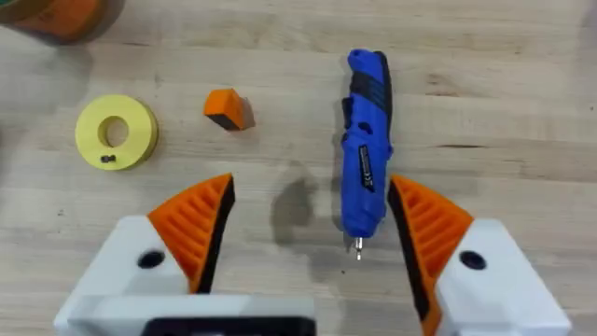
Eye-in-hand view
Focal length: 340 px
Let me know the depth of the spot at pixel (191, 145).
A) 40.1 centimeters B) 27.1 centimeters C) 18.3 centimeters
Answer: A) 40.1 centimeters
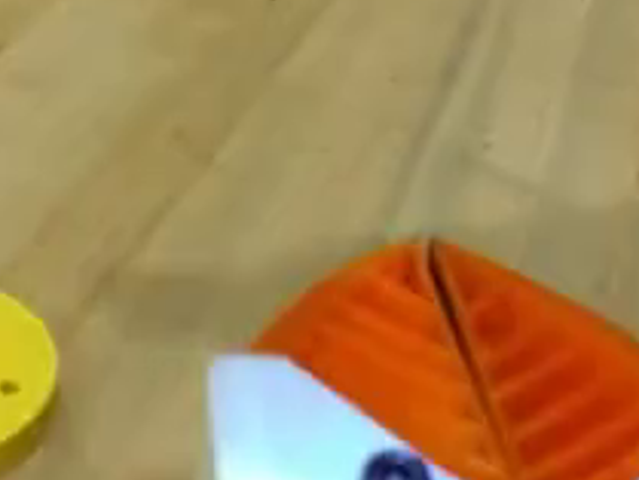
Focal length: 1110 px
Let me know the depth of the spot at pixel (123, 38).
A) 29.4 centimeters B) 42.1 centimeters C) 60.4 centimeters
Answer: C) 60.4 centimeters
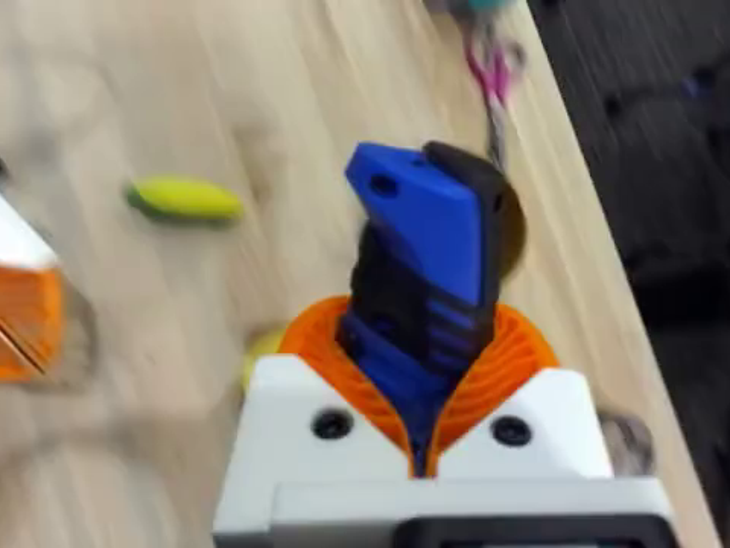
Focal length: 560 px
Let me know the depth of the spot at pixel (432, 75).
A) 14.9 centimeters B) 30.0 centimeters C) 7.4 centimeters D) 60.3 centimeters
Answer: D) 60.3 centimeters
